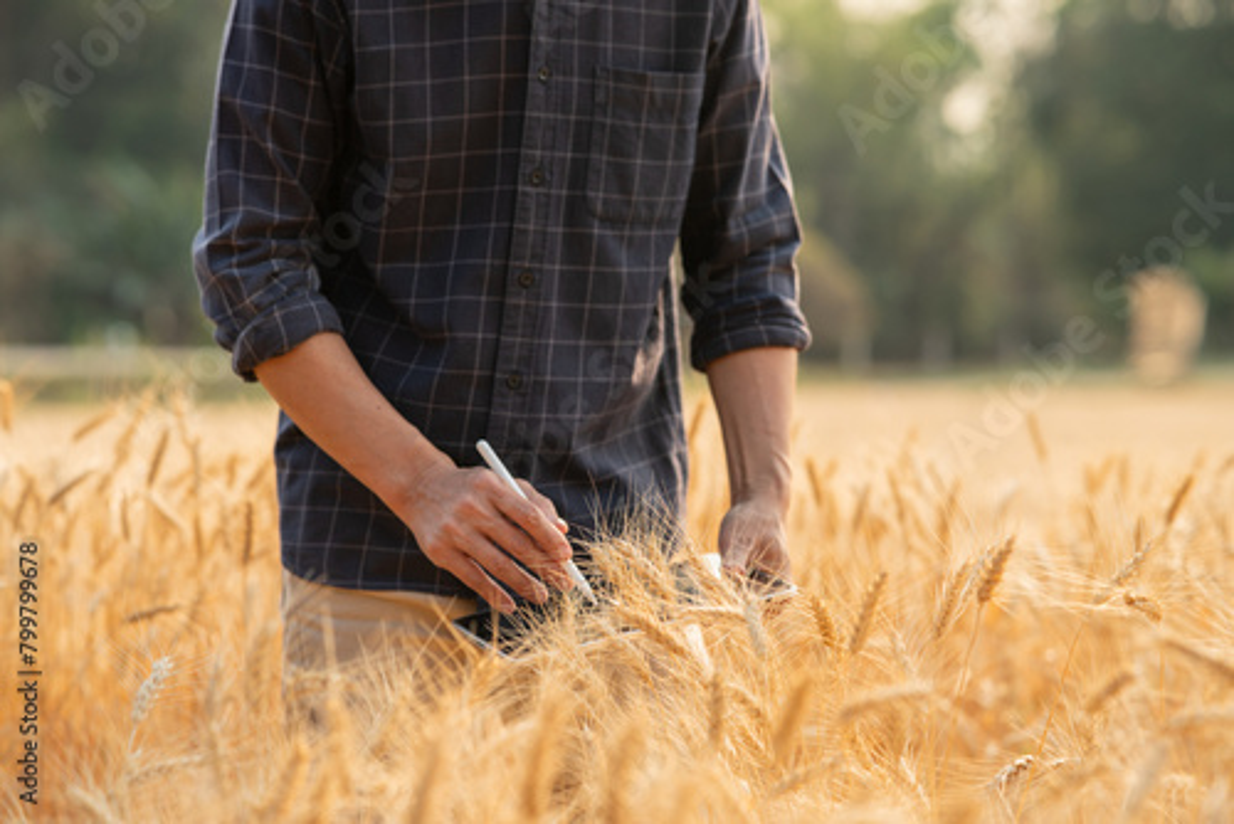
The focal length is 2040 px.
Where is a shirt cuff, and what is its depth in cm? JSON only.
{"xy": [749, 336], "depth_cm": 181.7}
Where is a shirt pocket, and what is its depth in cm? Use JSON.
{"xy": [642, 144], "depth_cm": 173.4}
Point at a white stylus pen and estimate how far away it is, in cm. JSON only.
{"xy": [512, 484], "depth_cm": 154.6}
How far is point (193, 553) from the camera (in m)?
2.192
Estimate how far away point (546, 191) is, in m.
1.690
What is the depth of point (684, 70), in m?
1.756
